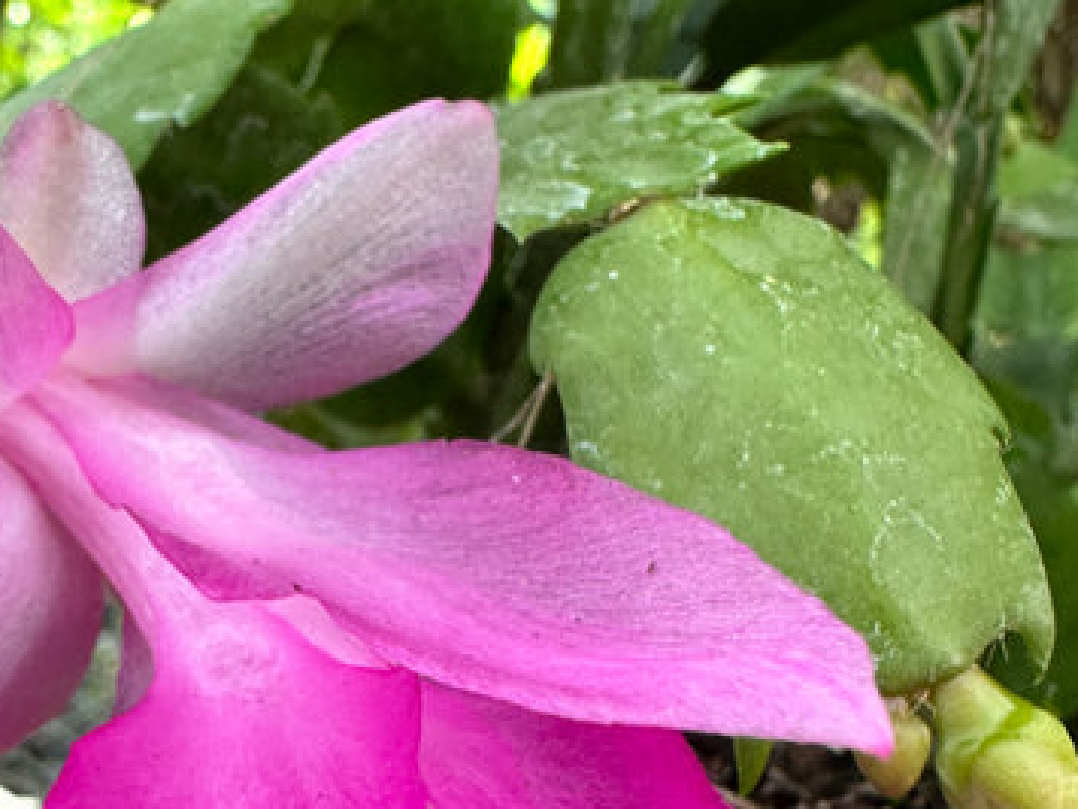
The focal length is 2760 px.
Input: How wide is the pale pink petal at column 486, row 568 where the fingers would close on it (centimetres)? Round it. Say it as you would aloud.
Output: one centimetre
Input: How long do you think the pale pink petal at column 486, row 568 is (centimetres)? Round it. Say it as you would aloud.
Output: four centimetres
Input: Can you estimate how far the pink flower at column 264, row 789 is from the green cactus segment at column 800, row 425 (centimetres)? Round it. Say it as you would aloud.
Output: four centimetres
